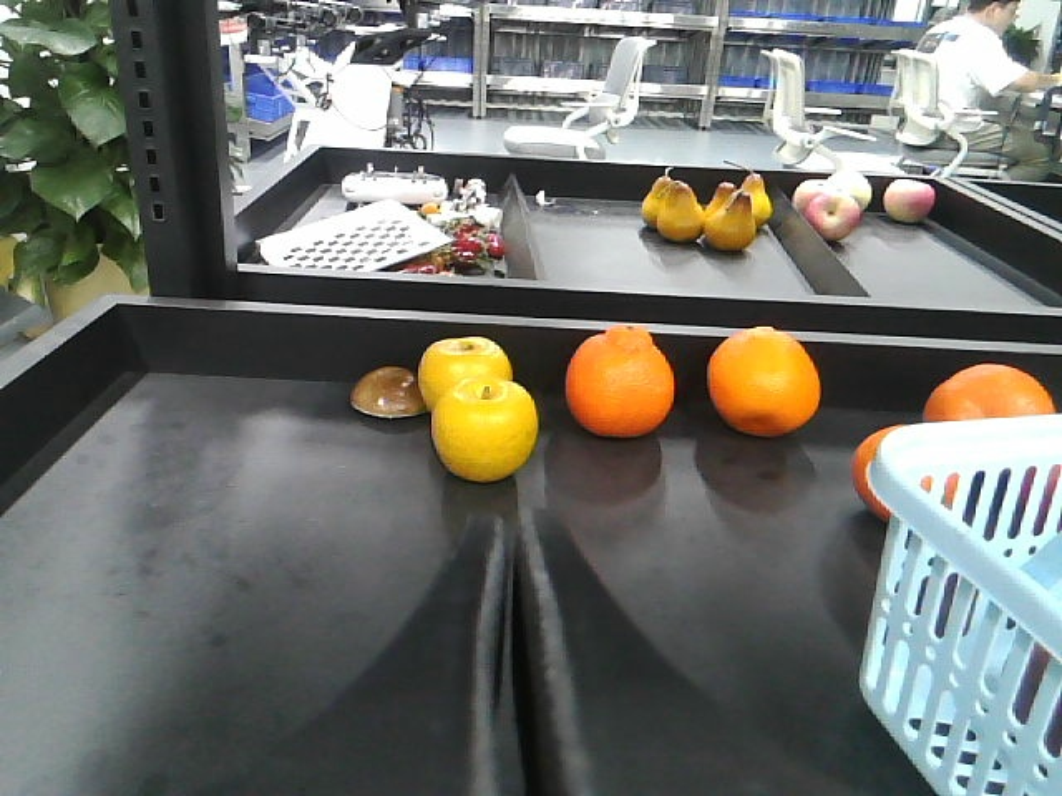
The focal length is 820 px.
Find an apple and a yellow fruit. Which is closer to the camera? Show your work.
Apple: pixel (908, 199), depth ≈ 143.0 cm
Yellow fruit: pixel (485, 422), depth ≈ 61.9 cm
Depths: 61.9 < 143.0
Answer: yellow fruit
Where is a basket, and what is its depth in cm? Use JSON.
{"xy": [959, 675], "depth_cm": 37.0}
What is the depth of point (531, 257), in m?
1.025
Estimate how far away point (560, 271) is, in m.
1.131
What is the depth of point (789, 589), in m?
0.547
